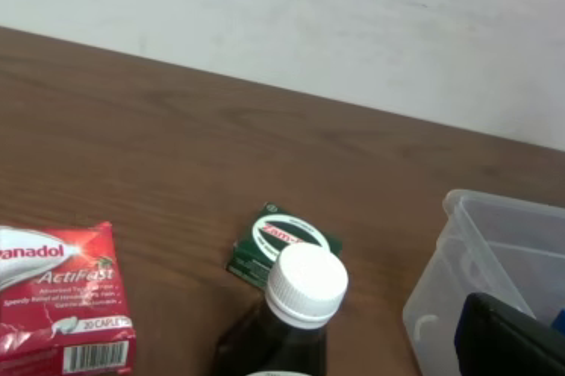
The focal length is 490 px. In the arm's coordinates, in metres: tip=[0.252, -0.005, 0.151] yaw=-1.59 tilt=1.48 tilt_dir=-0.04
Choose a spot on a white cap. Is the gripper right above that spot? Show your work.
White cap: at (308, 275)
Where the gripper would land: below the image
Error right in the image: about 0.053 m
Error up in the image: about 0.077 m
Image right, in the arm's axes = (cos(yaw), sin(yaw)) = (cos(-1.59), sin(-1.59)) = (-0.019, -1.000)
Image up, in the arm's axes = (-sin(yaw), cos(yaw)) = (1.000, -0.019)
Move = error right * image right + error up * image up = 0.053 * (-0.019, -1.000) + 0.077 * (1.000, -0.019) = (0.076, -0.054) m
New position = tip + move = (0.252, -0.005) + (0.076, -0.054) = (0.328, -0.059) m
Length of the move = sqrt(0.076^2 + (-0.054)^2) = 0.093 m
Lined up (within 0.02 m)? 0.093 >= 0.02, so no
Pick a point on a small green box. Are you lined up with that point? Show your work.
Small green box: at (277, 229)
Where the gripper would land: below the image
Error right in the image: about 0.081 m
Error up in the image: about 0.205 m
Image right, in the arm's axes = (cos(yaw), sin(yaw)) = (cos(-1.59), sin(-1.59)) = (-0.019, -1.000)
Image up, in the arm's axes = (-sin(yaw), cos(yaw)) = (1.000, -0.019)
Move = error right * image right + error up * image up = 0.081 * (-0.019, -1.000) + 0.205 * (1.000, -0.019) = (0.203, -0.085) m
New position = tip + move = (0.252, -0.005) + (0.203, -0.085) = (0.455, -0.090) m
Length of the move = sqrt(0.203^2 + (-0.085)^2) = 0.220 m
Lined up (within 0.02 m)? 0.220 >= 0.02, so no
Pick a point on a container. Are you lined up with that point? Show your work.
Container: at (550, 258)
Where the gripper would land: below the image
Error right in the image: about 0.245 m
Error up in the image: about 0.169 m
Image right, in the arm's axes = (cos(yaw), sin(yaw)) = (cos(-1.59), sin(-1.59)) = (-0.019, -1.000)
Image up, in the arm's axes = (-sin(yaw), cos(yaw)) = (1.000, -0.019)
Move = error right * image right + error up * image up = 0.245 * (-0.019, -1.000) + 0.169 * (1.000, -0.019) = (0.164, -0.248) m
New position = tip + move = (0.252, -0.005) + (0.164, -0.248) = (0.416, -0.253) m
Length of the move = sqrt(0.164^2 + (-0.248)^2) = 0.297 m
Lined up (within 0.02 m)? 0.297 >= 0.02, so no
